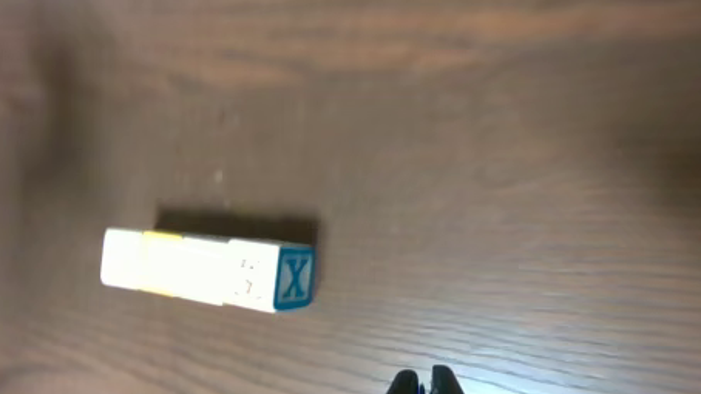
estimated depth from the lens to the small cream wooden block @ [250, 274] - 23.4 cm
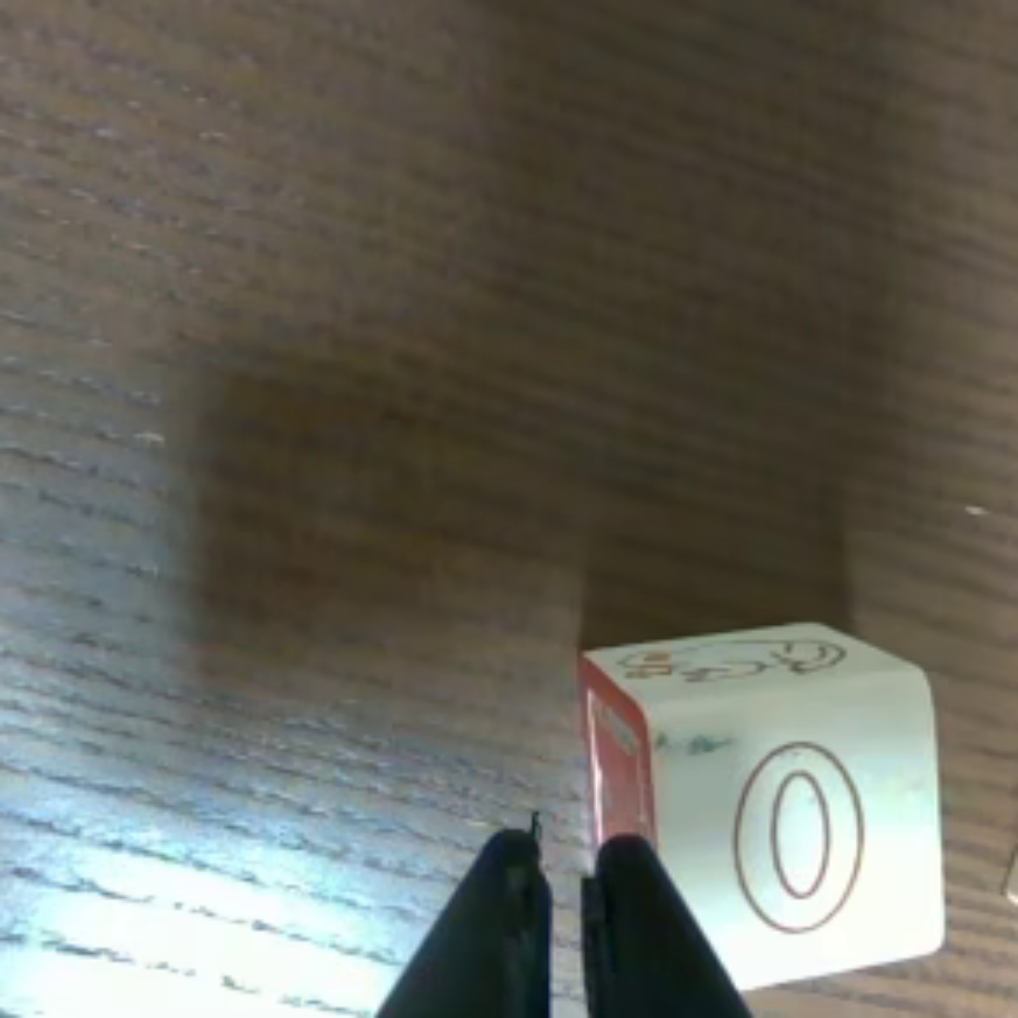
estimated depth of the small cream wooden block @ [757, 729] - 10.9 cm
